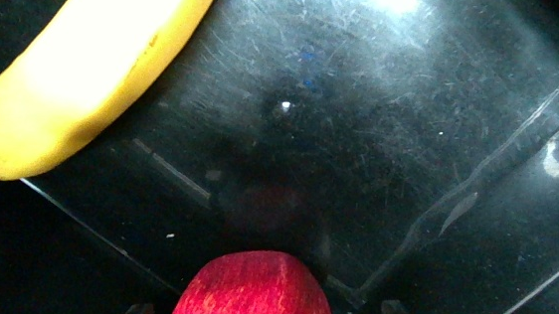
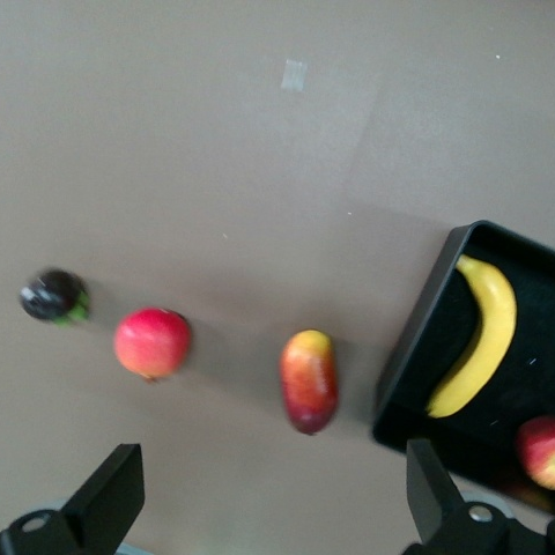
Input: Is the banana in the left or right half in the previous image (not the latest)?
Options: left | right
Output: left
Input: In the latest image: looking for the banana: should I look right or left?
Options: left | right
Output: right
